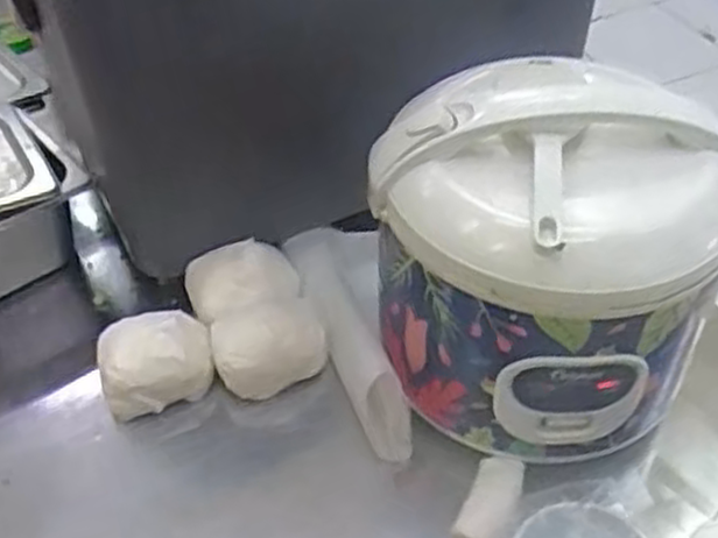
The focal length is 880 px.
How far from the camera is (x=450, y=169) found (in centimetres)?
58.8

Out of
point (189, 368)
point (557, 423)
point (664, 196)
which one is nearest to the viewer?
point (664, 196)

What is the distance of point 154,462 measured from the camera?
70.6cm

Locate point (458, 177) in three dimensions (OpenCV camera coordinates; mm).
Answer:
(67, -62, 590)

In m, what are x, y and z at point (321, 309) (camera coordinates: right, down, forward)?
(-0.031, 0.033, 0.734)

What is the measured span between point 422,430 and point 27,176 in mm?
403

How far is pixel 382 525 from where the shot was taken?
663mm

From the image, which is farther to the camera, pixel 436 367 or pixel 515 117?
pixel 436 367

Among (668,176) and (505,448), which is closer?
(668,176)

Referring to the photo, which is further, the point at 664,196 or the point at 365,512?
the point at 365,512

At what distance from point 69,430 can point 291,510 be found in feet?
0.655

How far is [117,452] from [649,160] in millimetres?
466

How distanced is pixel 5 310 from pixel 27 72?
24.1 centimetres

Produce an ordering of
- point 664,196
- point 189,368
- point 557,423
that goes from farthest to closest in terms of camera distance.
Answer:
point 189,368 → point 557,423 → point 664,196

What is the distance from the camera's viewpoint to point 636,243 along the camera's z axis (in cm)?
53.4

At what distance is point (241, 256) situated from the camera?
2.577ft

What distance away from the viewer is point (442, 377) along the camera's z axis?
0.637 metres

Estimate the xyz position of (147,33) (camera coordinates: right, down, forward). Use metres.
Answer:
(-0.160, -0.179, 0.669)

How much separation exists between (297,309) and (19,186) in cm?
25.9

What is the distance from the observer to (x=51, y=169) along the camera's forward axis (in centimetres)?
78.4

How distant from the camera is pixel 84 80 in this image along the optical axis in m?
0.749

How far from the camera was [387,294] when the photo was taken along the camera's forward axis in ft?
2.127

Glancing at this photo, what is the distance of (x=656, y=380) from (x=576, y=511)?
10.9 cm
